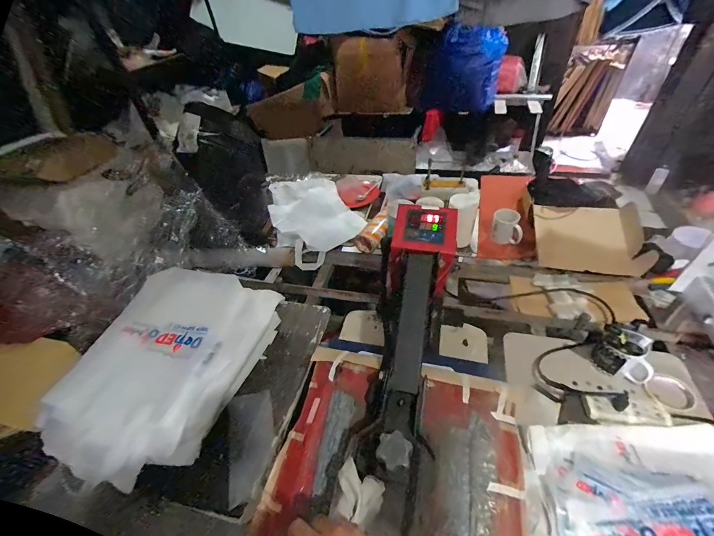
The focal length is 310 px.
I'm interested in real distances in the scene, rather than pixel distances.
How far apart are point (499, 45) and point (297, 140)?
131.9 centimetres

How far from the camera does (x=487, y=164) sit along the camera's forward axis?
219.2 centimetres

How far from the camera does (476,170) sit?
2.196 metres

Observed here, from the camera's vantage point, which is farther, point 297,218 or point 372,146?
point 372,146

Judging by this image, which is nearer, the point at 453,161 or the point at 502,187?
the point at 502,187

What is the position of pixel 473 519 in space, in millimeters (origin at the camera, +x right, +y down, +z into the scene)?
(173, 374, 463)

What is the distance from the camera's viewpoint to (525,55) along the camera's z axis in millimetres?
2038

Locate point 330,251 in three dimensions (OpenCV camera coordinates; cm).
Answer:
(-9.4, -5.8, 112.2)

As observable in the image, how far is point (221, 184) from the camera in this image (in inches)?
40.44

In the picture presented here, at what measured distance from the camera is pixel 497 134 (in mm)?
2117

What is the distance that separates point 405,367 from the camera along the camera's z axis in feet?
1.772

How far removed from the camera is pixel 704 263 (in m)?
0.947

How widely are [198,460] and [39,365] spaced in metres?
0.523

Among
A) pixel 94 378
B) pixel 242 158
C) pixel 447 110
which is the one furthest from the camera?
pixel 447 110

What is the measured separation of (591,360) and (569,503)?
33.7cm

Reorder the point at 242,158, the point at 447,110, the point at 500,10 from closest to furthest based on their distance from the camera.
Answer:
1. the point at 500,10
2. the point at 242,158
3. the point at 447,110

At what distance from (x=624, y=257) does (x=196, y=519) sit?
1.264 metres

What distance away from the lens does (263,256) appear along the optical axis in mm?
1120

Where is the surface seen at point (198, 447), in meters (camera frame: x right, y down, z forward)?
(-0.349, 0.395, 0.685)

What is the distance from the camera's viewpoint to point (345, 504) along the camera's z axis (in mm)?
402

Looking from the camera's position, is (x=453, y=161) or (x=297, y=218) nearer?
(x=297, y=218)

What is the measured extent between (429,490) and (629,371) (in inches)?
22.81

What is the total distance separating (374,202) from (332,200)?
0.202m
